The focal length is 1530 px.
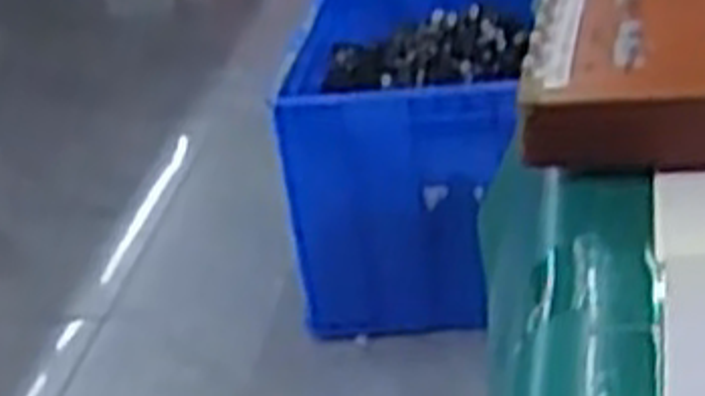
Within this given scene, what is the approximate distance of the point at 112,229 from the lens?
2658mm

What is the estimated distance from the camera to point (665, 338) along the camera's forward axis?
16.53 inches

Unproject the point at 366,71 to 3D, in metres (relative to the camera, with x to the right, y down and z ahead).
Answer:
(0.023, -0.206, 2.485)

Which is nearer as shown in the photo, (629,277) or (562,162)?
(629,277)

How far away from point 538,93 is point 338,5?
193.9 cm

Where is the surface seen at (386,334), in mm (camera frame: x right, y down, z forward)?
(50, 198, 2236)

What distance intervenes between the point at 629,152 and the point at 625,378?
13.5cm

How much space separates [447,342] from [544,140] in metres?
1.694

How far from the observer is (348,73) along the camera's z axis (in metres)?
2.509

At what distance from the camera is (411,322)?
222.2cm

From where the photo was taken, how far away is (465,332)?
7.226ft

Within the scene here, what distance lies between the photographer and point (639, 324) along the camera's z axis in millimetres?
435

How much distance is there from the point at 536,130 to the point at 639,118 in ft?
0.116

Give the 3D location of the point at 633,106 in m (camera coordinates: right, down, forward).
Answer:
(0.095, -0.031, 0.517)

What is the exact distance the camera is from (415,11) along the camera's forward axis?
2469 millimetres

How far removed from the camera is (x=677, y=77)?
52.5 centimetres

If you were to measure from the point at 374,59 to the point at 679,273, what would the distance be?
2.031 meters

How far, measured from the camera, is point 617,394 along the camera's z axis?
15.85 inches

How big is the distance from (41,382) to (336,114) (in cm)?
64.9
